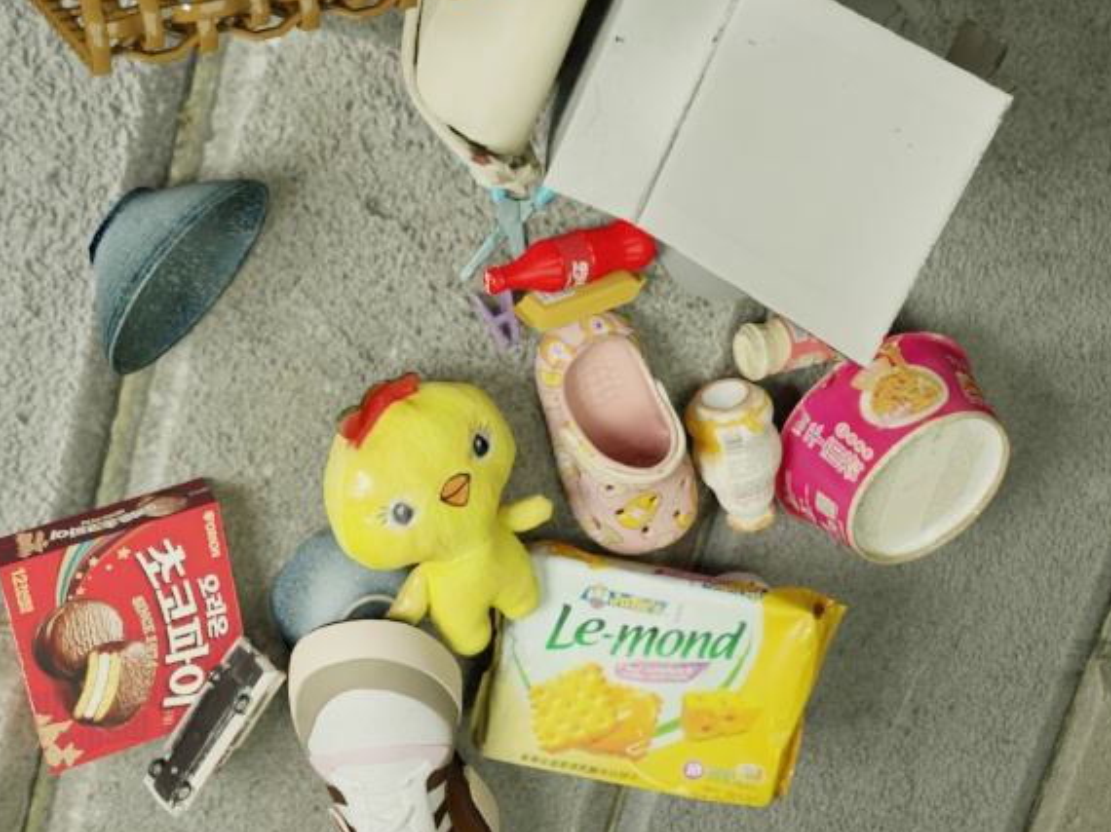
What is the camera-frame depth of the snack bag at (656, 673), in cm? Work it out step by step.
Opposite edges: (496, 647), (807, 704)
Real span parallel to the image plane ≈ 22.1 cm
Span in pixels = sqrt((807 - 496)^2 + (704 - 647)^2) = 316 px
Focal length ≈ 1790 px
Distance from the camera = focal length * real span / span in pixels = 1790 * 22.1 / 316 = 125.2 cm
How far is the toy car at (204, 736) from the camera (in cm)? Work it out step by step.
Opposite edges: (264, 653), (158, 803)
Real span parallel to the image plane ≈ 11.6 cm
Span in pixels = sqrt((264 - 158)^2 + (803 - 653)^2) = 184 px
Distance from the camera = focal length * real span / span in pixels = 1790 * 11.6 / 184 = 112.8 cm
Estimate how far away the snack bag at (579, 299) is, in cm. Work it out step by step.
Opposite edges: (515, 315), (644, 284)
Real span parallel to the image plane ≈ 8.7 cm
Span in pixels = sqrt((644 - 515)^2 + (315 - 284)^2) = 133 px
Distance from the camera = focal length * real span / span in pixels = 1790 * 8.7 / 133 = 117.1 cm
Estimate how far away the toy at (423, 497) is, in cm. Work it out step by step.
Opposite edges: (369, 389), (529, 615)
Real span parallel to the image plane ≈ 17.7 cm
Span in pixels = sqrt((529 - 369)^2 + (615 - 389)^2) = 277 px
Distance from the camera = focal length * real span / span in pixels = 1790 * 17.7 / 277 = 114.4 cm
